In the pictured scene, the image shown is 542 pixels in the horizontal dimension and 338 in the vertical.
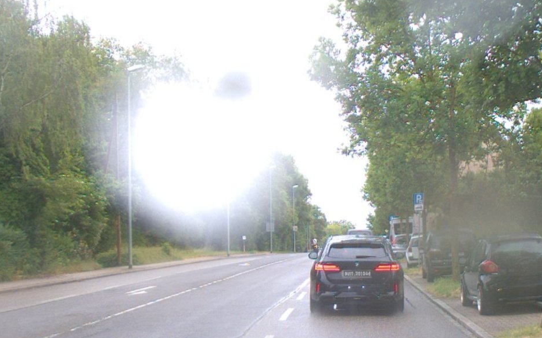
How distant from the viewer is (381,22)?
1436cm

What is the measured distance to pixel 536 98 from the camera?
38.6ft

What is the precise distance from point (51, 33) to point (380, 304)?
2519 cm

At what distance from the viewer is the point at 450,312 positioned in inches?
743

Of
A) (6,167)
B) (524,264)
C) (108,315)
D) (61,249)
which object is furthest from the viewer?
(61,249)

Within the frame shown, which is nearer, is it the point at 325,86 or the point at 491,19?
the point at 491,19

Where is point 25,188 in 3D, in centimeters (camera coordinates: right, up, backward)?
(-983, -78, -3900)

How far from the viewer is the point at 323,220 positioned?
1777 centimetres

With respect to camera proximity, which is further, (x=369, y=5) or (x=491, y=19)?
(x=369, y=5)

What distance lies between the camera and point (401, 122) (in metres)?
24.4

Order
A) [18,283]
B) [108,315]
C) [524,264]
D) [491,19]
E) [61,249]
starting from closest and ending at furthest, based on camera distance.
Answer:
[491,19]
[524,264]
[108,315]
[18,283]
[61,249]

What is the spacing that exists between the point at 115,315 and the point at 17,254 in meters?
20.7

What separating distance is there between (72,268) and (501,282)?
101ft

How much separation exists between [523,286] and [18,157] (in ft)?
88.7

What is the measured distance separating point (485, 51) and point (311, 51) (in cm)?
1356

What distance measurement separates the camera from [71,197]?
133 ft

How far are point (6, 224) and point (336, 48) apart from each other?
1917cm

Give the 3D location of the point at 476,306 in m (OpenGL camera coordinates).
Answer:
(4.35, -2.79, -19.53)

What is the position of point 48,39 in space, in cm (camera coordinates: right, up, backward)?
(-902, 500, -3976)

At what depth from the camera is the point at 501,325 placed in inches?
608

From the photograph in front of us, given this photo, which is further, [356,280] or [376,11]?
[356,280]

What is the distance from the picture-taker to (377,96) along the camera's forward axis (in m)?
24.1

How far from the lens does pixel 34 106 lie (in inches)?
1501
